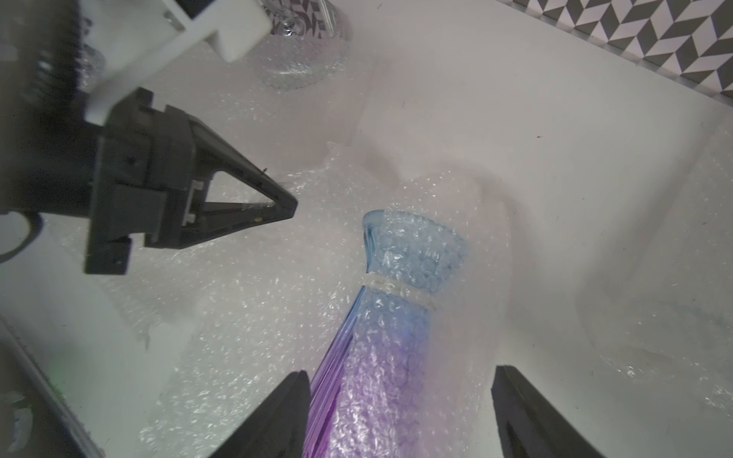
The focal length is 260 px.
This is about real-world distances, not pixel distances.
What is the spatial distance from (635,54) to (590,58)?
4.9 cm

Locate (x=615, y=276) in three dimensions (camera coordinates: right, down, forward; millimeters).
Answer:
(240, 38, 256)

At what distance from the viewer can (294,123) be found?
335 millimetres

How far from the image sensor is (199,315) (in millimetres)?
274

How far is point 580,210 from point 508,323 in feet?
0.471

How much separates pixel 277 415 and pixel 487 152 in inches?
12.65

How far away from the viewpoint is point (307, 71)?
0.363 meters

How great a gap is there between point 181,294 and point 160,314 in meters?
0.028

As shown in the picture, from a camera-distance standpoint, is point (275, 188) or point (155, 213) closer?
point (155, 213)

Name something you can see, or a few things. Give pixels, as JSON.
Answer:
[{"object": "vase", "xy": [396, 317]}]

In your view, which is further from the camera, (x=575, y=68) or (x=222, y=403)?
(x=575, y=68)

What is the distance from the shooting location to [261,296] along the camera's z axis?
27.3cm

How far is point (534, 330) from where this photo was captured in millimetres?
250

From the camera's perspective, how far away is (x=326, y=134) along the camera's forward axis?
32.7cm

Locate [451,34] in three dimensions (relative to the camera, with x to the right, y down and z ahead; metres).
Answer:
(0.112, -0.276, 0.378)

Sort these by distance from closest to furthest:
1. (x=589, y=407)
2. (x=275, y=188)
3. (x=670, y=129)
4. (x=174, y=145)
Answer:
(x=174, y=145), (x=275, y=188), (x=589, y=407), (x=670, y=129)

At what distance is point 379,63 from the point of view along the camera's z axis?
365mm

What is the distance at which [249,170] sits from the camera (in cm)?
16.1
